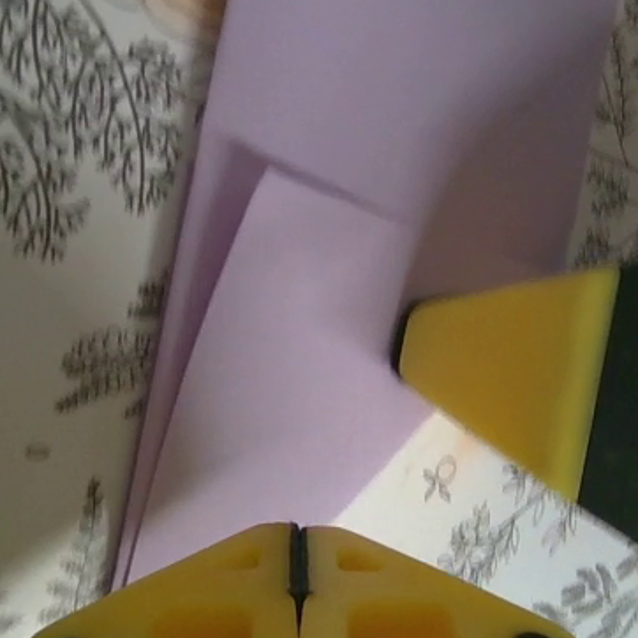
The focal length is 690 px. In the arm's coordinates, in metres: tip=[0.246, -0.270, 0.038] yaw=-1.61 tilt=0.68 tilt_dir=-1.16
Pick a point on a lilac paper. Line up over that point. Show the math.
Lilac paper: at (413, 43)
Going straight down, the gripper lands at: (210, 499)
Error right in the picture ≈ 0.042 m
Error up in the picture ≈ 0.075 m
Picture right, in the arm's axes = (cos(yaw), sin(yaw)) = (cos(-1.61), sin(-1.61)) = (-0.039, -0.999)
Picture up, in the arm's axes = (-sin(yaw), cos(yaw)) = (0.999, -0.039)
Move = error right × picture right + error up × picture up = 0.042 × (-0.039, -0.999) + 0.075 × (0.999, -0.039) = (0.073, -0.045) m
New position = tip + move = (0.246, -0.270) + (0.073, -0.045) = (0.319, -0.315) m
Length of the move = √(0.073² + (-0.045)²) = 0.086 m
Lined up before the move (within 0.02 m)? 0.086 ≥ 0.02, so no
